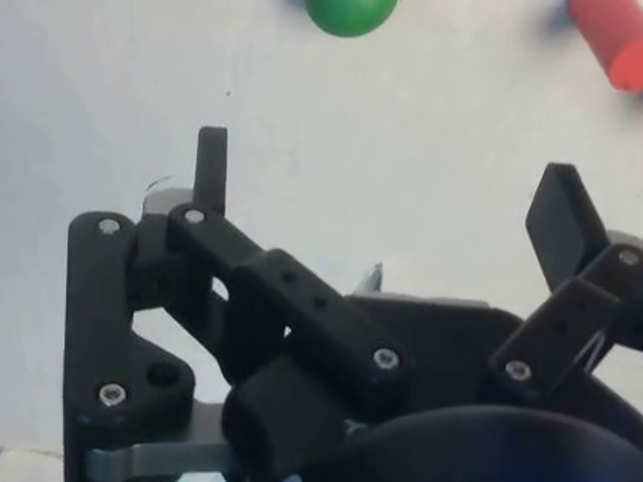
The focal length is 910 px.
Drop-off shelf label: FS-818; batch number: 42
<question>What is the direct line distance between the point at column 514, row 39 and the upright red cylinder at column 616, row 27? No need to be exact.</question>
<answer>Somewhere around 6 cm.</answer>
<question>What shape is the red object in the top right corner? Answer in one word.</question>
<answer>Cylinder</answer>
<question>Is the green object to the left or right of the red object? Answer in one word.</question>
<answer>Left</answer>
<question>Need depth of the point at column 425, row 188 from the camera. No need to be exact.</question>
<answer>Estimated at 55 cm.</answer>
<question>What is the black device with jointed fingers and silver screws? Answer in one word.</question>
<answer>Gripper</answer>
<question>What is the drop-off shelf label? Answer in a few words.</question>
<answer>FS-818</answer>
